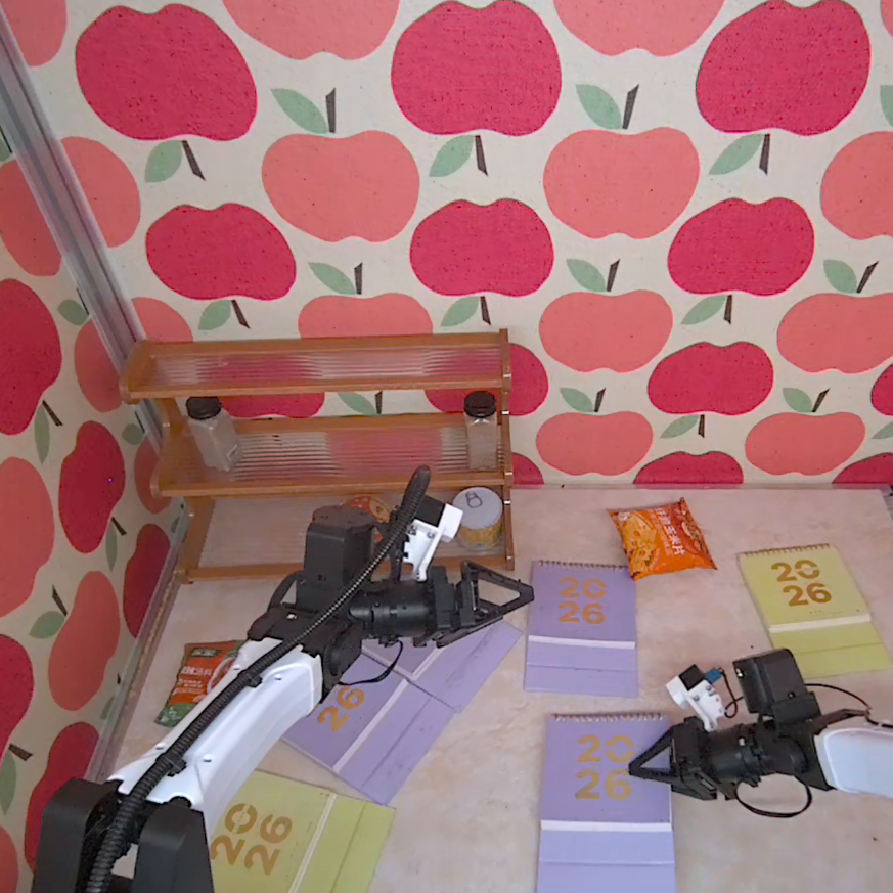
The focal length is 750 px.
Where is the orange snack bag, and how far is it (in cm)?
(659, 539), 110.7 cm
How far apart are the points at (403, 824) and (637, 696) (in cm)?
34.2
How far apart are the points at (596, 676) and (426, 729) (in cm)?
23.9
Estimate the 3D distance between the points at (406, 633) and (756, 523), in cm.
69.7
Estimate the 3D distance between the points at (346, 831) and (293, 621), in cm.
35.8
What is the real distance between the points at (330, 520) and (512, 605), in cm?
19.1
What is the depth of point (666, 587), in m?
1.107
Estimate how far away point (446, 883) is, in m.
0.842
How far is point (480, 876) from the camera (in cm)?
84.7
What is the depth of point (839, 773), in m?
0.662
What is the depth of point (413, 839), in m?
0.878
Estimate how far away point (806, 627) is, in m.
1.053
